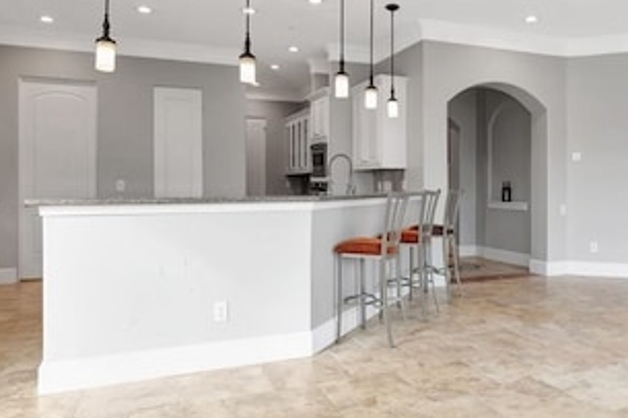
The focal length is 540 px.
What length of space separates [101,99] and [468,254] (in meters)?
5.80

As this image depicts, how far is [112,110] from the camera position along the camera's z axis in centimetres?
728

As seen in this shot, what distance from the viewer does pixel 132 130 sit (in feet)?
24.1

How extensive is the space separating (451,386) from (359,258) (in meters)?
1.43

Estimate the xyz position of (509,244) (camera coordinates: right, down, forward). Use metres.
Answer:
(3.02, 0.52, 7.96)

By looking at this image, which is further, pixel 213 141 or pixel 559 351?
pixel 213 141

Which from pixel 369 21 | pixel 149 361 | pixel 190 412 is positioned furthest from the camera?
pixel 369 21

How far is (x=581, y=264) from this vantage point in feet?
21.6

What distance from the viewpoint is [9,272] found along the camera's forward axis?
7023 millimetres

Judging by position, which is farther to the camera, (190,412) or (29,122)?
(29,122)

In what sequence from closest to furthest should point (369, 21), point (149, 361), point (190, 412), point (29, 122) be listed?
point (190, 412) → point (149, 361) → point (369, 21) → point (29, 122)

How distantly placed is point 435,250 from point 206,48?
407 cm

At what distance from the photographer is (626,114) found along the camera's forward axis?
622 centimetres

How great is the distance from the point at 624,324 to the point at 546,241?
2395 millimetres

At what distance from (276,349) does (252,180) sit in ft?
24.7

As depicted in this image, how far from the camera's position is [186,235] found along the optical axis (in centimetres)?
357

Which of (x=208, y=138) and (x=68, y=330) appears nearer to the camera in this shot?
(x=68, y=330)

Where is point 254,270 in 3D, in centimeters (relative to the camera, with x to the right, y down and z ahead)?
(-36, 40, 371)

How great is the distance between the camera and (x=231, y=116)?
25.1 feet

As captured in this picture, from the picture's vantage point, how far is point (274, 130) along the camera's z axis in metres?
11.0

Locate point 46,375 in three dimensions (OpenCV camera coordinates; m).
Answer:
(-1.50, 0.94, 3.43)

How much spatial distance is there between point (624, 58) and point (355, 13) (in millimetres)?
3476

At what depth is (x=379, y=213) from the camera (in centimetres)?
496
